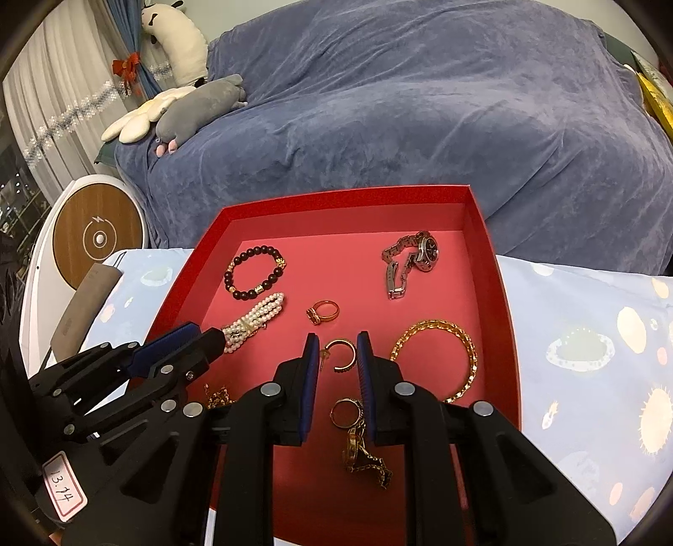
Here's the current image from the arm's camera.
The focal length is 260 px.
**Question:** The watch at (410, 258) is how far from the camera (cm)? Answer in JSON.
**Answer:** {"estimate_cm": 20.1}

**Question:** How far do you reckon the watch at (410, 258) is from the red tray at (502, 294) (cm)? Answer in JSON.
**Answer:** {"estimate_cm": 9.1}

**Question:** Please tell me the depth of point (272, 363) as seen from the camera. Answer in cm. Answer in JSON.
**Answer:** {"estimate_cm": 18.0}

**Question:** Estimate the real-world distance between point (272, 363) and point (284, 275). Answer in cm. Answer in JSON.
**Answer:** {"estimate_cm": 8.4}

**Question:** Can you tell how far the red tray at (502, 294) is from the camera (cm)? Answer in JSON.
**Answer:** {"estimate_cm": 11.8}

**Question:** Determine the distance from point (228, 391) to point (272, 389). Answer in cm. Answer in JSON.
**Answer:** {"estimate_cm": 12.1}

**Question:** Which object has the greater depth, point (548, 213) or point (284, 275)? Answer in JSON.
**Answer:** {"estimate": "point (548, 213)"}

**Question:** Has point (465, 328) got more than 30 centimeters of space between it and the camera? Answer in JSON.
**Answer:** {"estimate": false}

